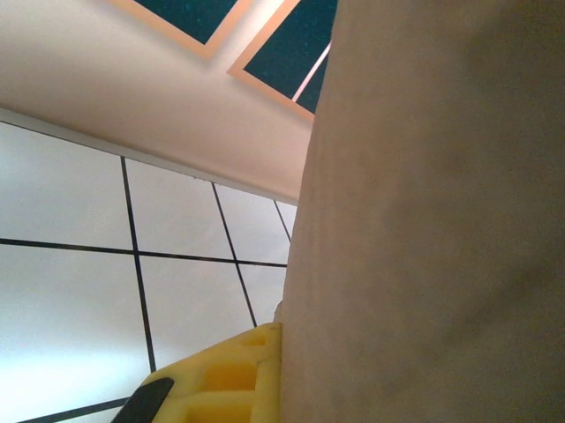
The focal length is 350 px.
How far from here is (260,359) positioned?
0.233ft

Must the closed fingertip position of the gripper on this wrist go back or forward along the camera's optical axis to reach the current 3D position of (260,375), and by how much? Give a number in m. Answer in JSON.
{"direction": "back", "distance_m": 0.028}

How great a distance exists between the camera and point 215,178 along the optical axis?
39.3 cm

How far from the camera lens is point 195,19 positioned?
0.270m

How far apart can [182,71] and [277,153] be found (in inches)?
6.35

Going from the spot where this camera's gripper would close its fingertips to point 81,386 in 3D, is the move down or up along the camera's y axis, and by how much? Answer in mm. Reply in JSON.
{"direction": "down", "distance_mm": 60}

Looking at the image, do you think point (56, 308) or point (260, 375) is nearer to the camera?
point (260, 375)

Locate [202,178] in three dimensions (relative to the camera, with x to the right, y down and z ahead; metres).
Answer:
(-0.084, -0.038, 0.374)

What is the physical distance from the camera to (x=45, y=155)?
0.254 metres

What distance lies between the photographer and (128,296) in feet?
0.780

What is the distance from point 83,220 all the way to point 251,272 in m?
0.156

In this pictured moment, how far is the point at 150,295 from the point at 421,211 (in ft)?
0.791

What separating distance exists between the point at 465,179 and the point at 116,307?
236mm

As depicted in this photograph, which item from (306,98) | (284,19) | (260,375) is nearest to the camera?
(260,375)

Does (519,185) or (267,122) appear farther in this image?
(267,122)

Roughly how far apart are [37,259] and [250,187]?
0.257 meters

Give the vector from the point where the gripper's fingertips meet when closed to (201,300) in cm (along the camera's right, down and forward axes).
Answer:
(-6.5, 3.6, 18.6)

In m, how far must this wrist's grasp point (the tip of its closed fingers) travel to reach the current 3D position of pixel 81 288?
0.178

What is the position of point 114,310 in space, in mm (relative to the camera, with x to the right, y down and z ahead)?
(-108, 63, 225)

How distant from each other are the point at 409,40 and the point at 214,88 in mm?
302

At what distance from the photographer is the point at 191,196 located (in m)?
0.344

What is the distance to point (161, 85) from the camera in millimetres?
303

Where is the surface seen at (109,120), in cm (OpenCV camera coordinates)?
(-15.4, -8.4, 31.0)

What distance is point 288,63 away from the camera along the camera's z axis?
1.091ft

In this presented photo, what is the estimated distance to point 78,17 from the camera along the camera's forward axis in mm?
240

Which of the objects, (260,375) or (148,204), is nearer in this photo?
(260,375)

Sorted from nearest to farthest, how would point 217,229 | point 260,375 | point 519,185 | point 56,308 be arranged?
1. point 519,185
2. point 260,375
3. point 56,308
4. point 217,229
